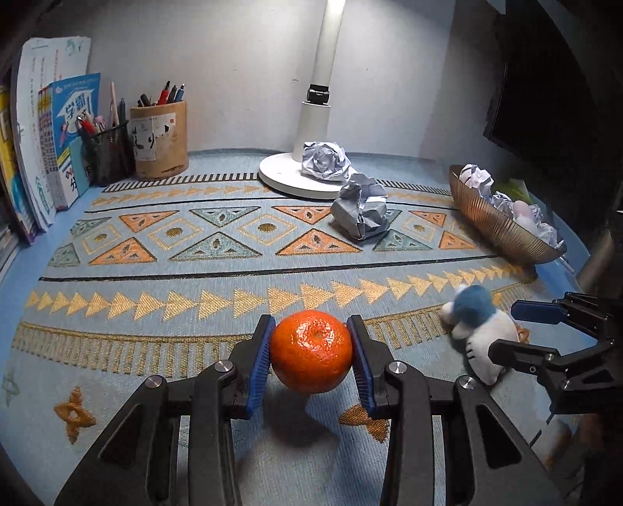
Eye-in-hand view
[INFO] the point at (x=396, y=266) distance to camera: 23.1cm
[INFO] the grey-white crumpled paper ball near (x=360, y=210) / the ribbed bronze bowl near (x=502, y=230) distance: 20.6cm
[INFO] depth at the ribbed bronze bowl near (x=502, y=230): 24.0cm
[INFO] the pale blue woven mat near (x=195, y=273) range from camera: 18.6cm
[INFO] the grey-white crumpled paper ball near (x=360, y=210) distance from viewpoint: 23.6cm
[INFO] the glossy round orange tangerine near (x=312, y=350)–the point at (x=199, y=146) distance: 42.3cm
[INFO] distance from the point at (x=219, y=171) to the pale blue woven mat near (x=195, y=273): 22.2cm
